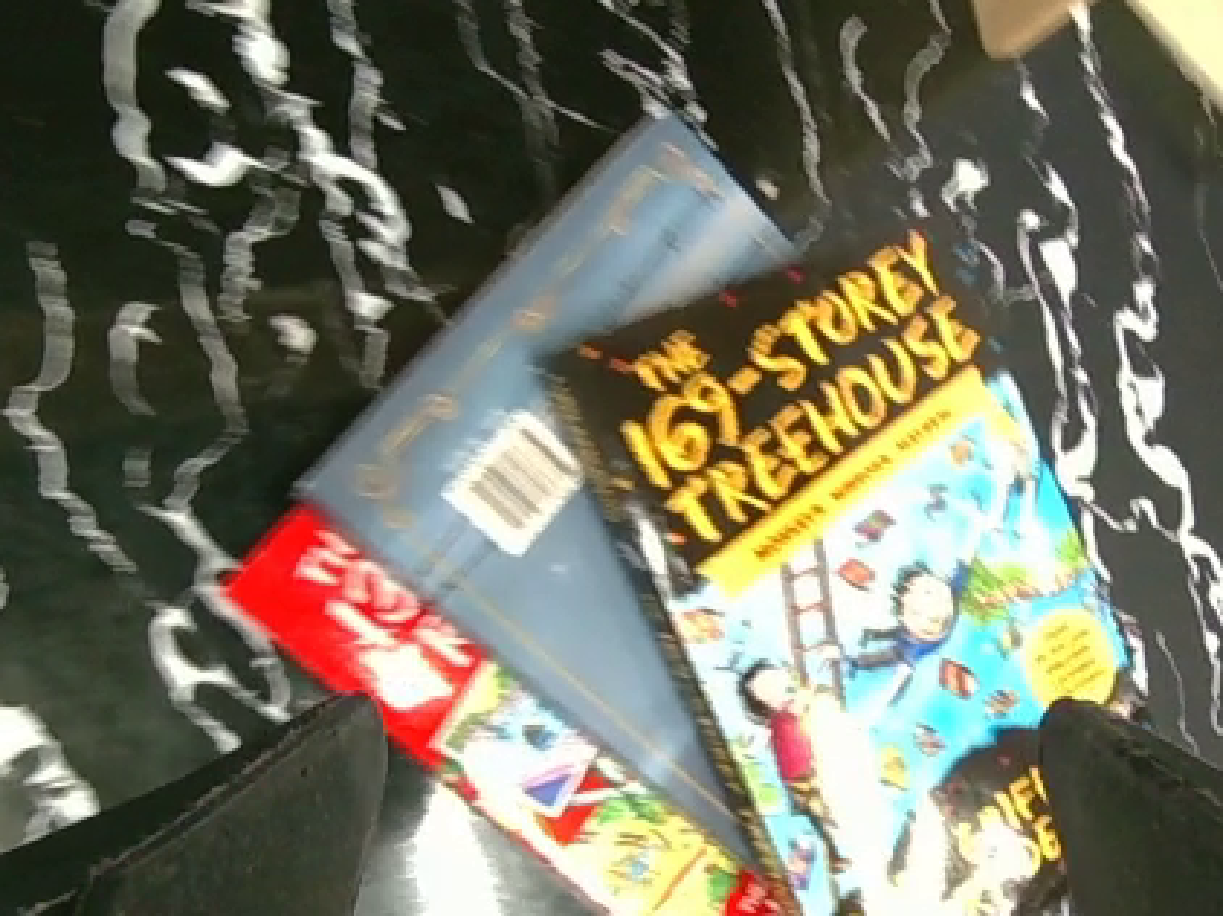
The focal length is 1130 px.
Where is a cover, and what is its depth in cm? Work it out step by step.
Position in the image: (810, 450)
Edges: (739, 290), (1018, 905)
Apparent size = √((1018 − 739)² + (905 − 290)²) = 675 px
Real size ≈ 18.9 cm
Depth = focal length × real size / apparent size = 1130 × 18.9 / 675 = 31.6 cm
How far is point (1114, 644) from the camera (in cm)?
34.2
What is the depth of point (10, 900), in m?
0.08
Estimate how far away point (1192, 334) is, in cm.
44.4
